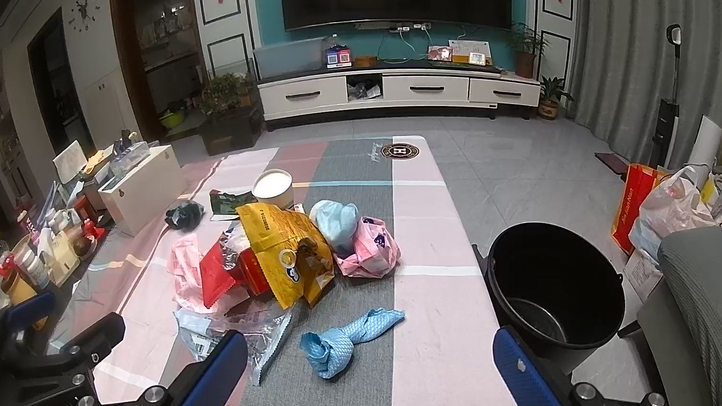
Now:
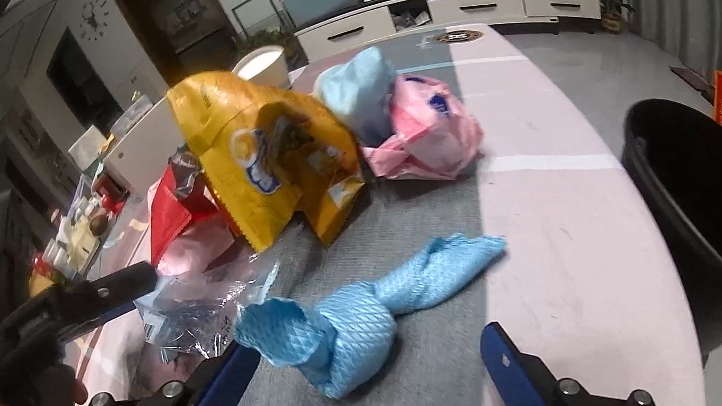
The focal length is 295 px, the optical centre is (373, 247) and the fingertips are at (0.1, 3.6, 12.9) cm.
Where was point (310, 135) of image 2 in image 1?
[315, 252]
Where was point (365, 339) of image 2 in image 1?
[343, 351]
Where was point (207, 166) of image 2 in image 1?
[260, 261]
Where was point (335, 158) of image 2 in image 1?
[323, 263]
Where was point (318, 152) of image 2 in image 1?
[312, 257]
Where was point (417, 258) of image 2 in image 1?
[362, 318]
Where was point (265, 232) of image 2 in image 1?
[289, 300]
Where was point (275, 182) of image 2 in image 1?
[298, 276]
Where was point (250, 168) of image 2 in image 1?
[290, 269]
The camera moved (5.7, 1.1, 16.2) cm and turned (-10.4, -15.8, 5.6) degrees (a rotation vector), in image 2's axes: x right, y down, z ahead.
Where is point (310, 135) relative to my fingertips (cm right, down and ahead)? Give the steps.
In image 1: (315, 252)
Lens distortion: small
Corrected for the turn = (315, 252) rotated by (10.4, 15.8, -5.6) degrees = (395, 200)
Disparity in x = 395 − 310 = 85 px
Pixels from centre = 395 − 373 = 22 px
Depth = (focal length × move right − pixels from centre × move ahead) ÷ disparity = (295 × 5.7 − 22 × 16.2) ÷ 85 = (1681.5 − 356.4) ÷ 85 = 1325.1 ÷ 85 = 15.6 cm
Right of the camera ≈ -3.5 cm
Down from the camera ≈ -6.3 cm
From the fingertips = (right, down, depth) − fingertips = (-3.5, -6.3, 15.6) − (0.1, 3.6, 12.9) = (-3.6, -9.9, 2.7) cm
Would the fingertips close on that exact spot? no
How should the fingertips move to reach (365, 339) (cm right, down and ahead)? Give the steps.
In image 1: (343, 351)
Lens distortion: small
Corrected for the turn = (343, 351) rotated by (10.4, 15.8, -5.6) degrees = (432, 293)
Disparity in x = 432 − 365 = 67 px
Pixels from centre = 432 − 373 = 59 px
Depth = (focal length × move right − pixels from centre × move ahead) ÷ disparity = (295 × 5.7 − 59 × 16.2) ÷ 67 = (1681.5 − 955.8) ÷ 67 = 725.7 ÷ 67 = 10.8 cm
Right of the camera = (x − centre x) × depth ÷ focal length = (365 − 373) × 10.8 ÷ 295 = -0.3 cm
Down from the camera = (y − centre y) × depth ÷ focal length = (339 − 247) × 10.8 ÷ 295 = 3.4 cm
From the fingertips = (right, down, depth) − fingertips = (-0.3, 3.4, 10.8) − (0.1, 3.6, 12.9) = (-0.4, -0.2, -2.1) cm
Would the fingertips close on that exact spot? yes
